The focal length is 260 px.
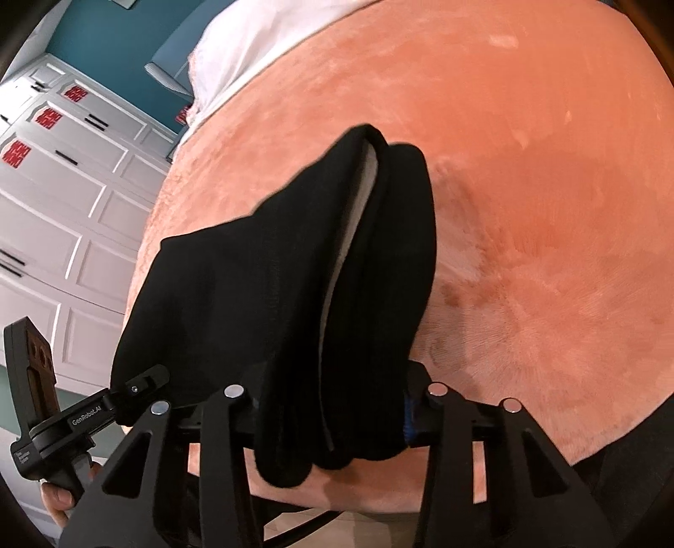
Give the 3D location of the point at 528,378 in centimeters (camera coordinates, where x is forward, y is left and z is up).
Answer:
(10.1, -10.2, -5.5)

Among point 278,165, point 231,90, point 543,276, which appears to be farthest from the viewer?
point 231,90

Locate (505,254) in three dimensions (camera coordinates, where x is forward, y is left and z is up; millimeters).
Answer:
(132, -101, 12)

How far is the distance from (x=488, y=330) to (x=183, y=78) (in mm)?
2008

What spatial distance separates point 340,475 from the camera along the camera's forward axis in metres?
0.136

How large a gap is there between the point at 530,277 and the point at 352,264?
0.105m

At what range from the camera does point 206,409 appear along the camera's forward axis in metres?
0.065

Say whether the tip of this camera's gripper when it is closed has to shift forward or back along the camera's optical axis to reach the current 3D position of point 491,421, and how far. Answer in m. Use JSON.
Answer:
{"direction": "back", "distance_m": 0.067}

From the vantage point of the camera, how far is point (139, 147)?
1323 millimetres

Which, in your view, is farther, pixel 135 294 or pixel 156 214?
pixel 156 214

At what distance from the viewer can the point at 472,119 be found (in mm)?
175

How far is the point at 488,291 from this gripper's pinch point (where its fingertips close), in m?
0.090

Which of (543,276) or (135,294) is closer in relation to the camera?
(543,276)

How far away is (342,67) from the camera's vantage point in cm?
35.4

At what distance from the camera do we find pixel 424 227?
126 millimetres

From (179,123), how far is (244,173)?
2.018 m

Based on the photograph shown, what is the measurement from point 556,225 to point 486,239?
51 millimetres

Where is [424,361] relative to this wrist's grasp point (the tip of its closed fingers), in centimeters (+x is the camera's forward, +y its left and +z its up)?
(0.9, -5.0, -1.4)

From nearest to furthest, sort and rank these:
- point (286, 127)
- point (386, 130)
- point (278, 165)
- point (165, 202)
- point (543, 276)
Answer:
point (543, 276)
point (386, 130)
point (278, 165)
point (286, 127)
point (165, 202)

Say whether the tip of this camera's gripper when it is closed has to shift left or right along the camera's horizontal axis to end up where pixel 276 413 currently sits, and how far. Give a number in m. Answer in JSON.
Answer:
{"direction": "left", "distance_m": 0.020}

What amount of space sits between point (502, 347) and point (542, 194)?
0.341 ft

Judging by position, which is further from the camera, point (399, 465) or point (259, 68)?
point (259, 68)

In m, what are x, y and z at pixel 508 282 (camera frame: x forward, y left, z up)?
(0.126, -0.099, -0.005)

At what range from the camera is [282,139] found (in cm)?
34.3

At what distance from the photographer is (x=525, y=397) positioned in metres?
0.099

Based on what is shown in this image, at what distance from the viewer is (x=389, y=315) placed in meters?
0.113

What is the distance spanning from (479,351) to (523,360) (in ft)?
0.089
